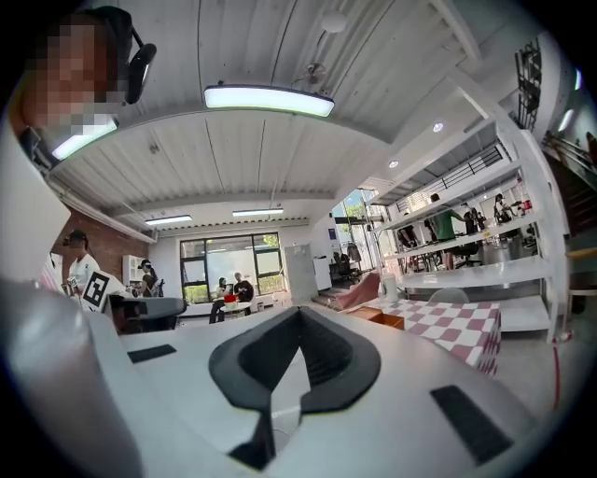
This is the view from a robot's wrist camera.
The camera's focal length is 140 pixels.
depth of the box at (x=382, y=318) (feet): 1.8
depth of point (x=219, y=137) (feet): 5.0
depth of point (x=229, y=278) (feet): 14.5
